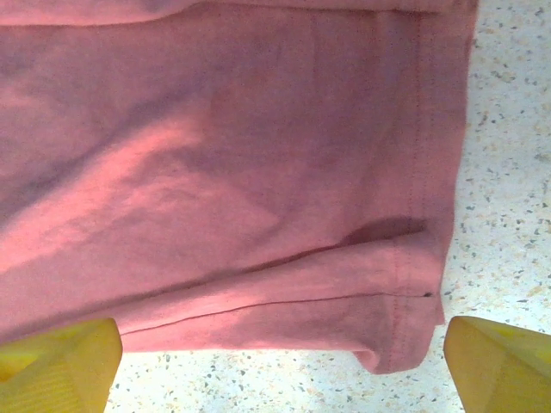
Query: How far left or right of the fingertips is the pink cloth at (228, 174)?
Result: 27mm left.
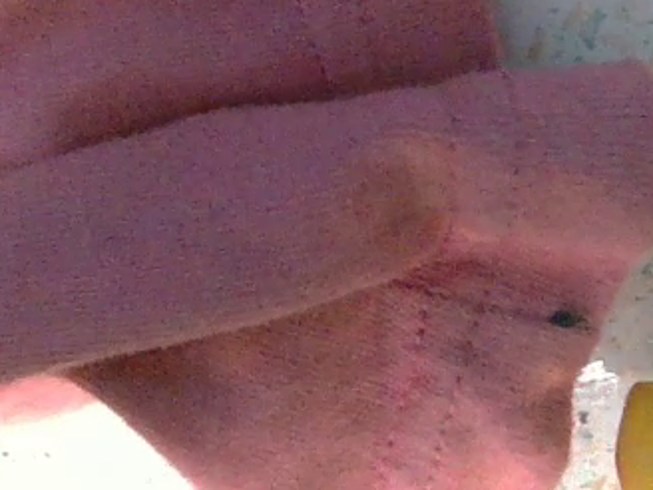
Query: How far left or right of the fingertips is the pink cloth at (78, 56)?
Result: 27mm left.
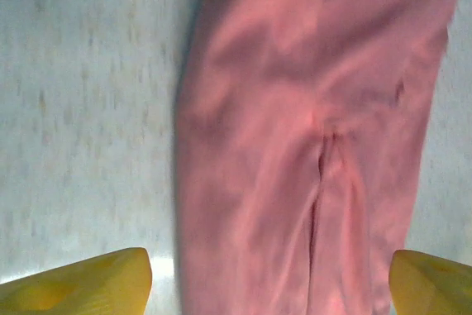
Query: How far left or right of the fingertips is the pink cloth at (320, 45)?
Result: 33mm right.
